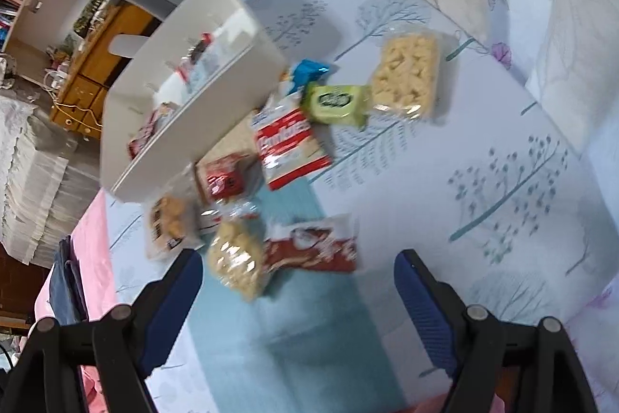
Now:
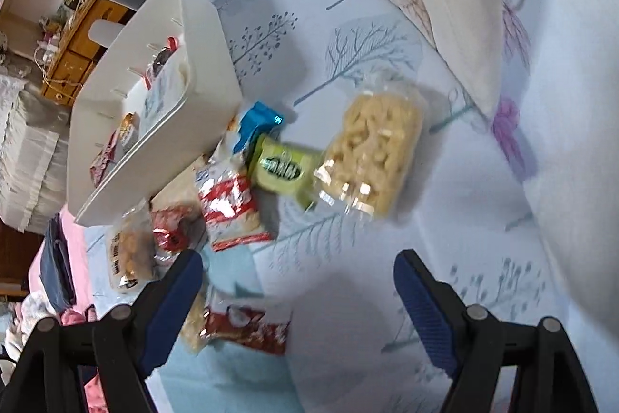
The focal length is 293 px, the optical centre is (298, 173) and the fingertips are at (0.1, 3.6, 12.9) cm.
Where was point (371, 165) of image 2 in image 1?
[410, 77]
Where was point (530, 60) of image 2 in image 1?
out of view
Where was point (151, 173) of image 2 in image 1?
[199, 134]
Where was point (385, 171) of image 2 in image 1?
[422, 79]
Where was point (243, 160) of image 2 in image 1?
[299, 99]
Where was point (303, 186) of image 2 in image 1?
[356, 107]
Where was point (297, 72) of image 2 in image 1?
[333, 39]
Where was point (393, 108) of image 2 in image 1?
[418, 39]
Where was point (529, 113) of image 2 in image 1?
[514, 37]
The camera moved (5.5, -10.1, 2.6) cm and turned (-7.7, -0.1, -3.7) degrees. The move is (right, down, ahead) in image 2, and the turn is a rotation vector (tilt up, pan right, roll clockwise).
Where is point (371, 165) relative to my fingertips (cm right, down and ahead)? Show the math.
In image 1: (410, 77)
Lens distortion: too large to triangulate
Depth by eye ≈ 19.0 cm
Right of the camera = (x - centre x) × depth / focal length = (371 - 298) × 19.0 / 293 = 4.7 cm
Down from the camera = (y - centre y) × depth / focal length = (165 - 173) × 19.0 / 293 = -0.5 cm
Offset = (right, down, depth) - fingertips = (4.7, -0.5, 19.0) - (0.1, 3.6, 12.9) = (4.6, -4.1, 6.1) cm
Would closing now pinch that exact spot? no
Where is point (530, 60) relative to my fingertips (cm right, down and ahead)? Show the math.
In image 1: out of view, so can't triangulate
Depth by eye ≈ 13.3 cm
Right of the camera ≈ 15.0 cm
Down from the camera ≈ -7.3 cm
Offset = (right, down, depth) - fingertips = (15.0, -7.3, 13.3) - (0.1, 3.6, 12.9) = (14.9, -10.9, 0.4) cm
Would closing now pinch that exact spot? no
